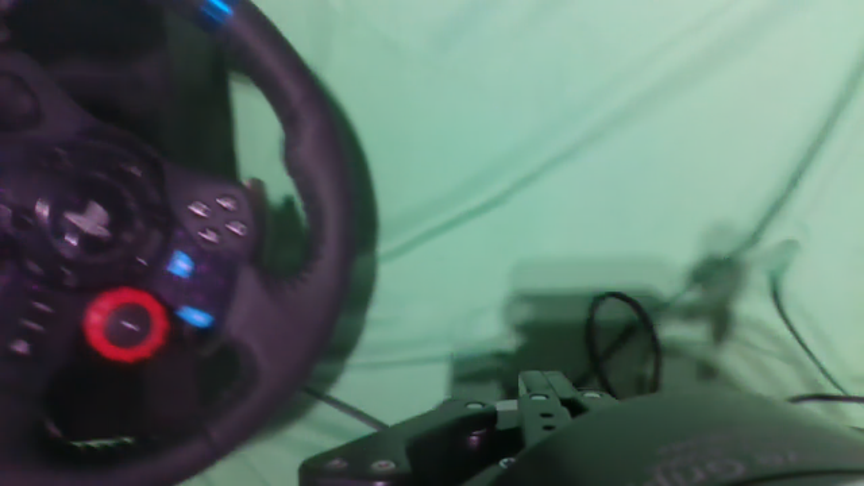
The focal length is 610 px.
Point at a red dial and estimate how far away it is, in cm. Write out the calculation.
Pixel: (127, 324)
Opposite edges: (126, 288), (126, 362)
Span in the image = 362 - 288 = 74 px
Real span ≈ 3.6 cm
Depth = focal length · real span / span in the image = 610 · 3.6 / 74 = 29.7 cm
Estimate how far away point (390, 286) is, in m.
0.442
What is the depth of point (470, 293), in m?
0.432
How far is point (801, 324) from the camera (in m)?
0.392
